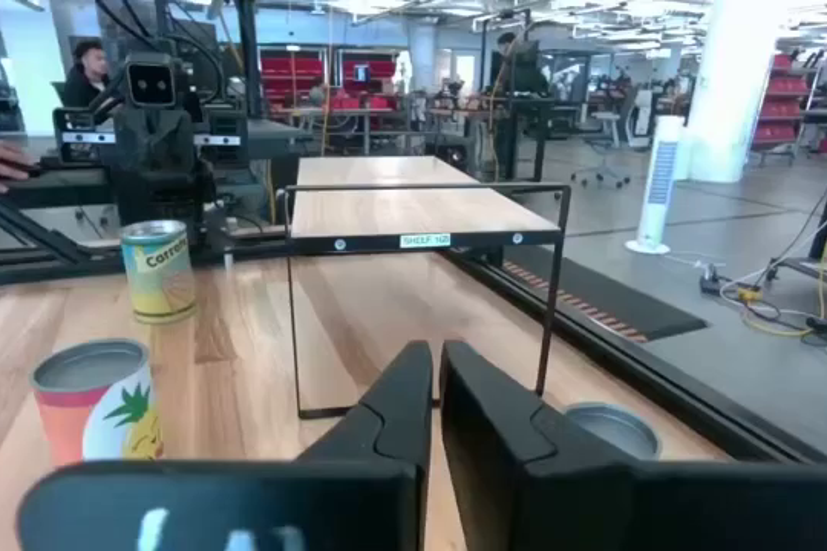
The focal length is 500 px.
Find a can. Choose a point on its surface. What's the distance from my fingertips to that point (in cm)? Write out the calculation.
Where the fingertips would meet: at (439, 364), depth ≈ 10.9 cm
Can: at (153, 239), depth ≈ 50.5 cm
Forward = object depth − fingertip depth = 50.5 − 10.9 = 39.6 cm
Right of the fingertips ≈ -25.0 cm
Down from the fingertips ≈ -5.9 cm
Total distance = √(forward² + right² + down²) = √(39.6² + (-25.0)² + (-5.9)²) = 47.2 cm
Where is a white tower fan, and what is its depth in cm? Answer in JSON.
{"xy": [647, 244], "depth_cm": 321.5}
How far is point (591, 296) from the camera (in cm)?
252.2
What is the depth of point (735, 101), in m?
4.078
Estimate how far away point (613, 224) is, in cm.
356.9
